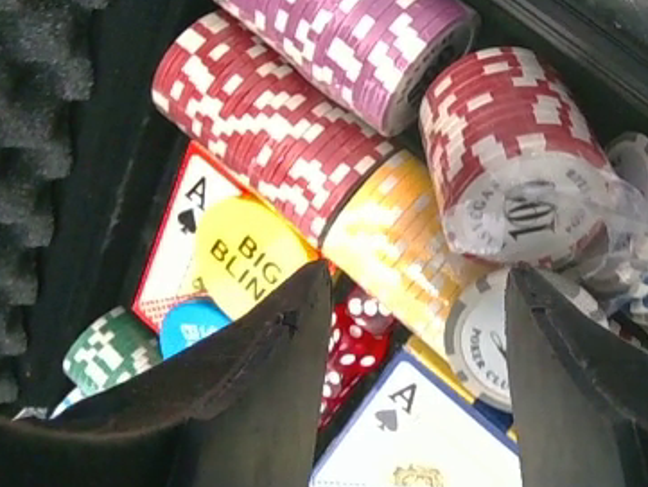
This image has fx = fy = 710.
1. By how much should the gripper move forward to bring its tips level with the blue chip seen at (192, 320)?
47 millimetres
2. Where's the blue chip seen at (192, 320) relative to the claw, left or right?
Left
